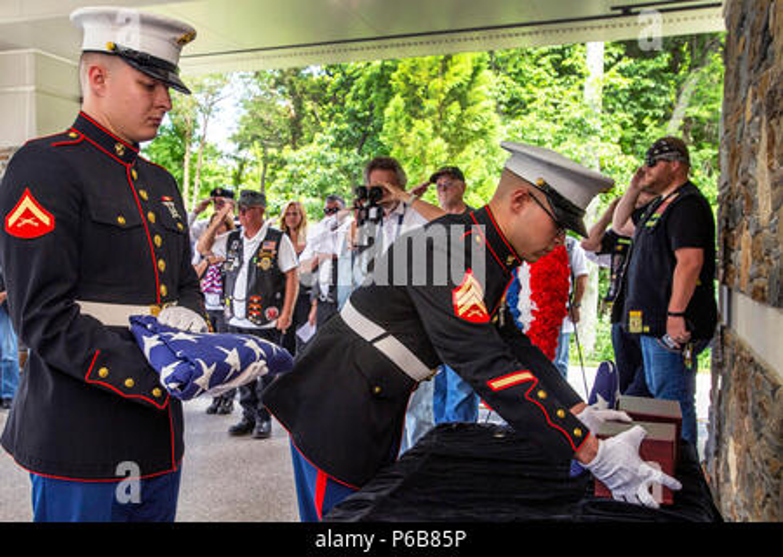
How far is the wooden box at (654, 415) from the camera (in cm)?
176.4
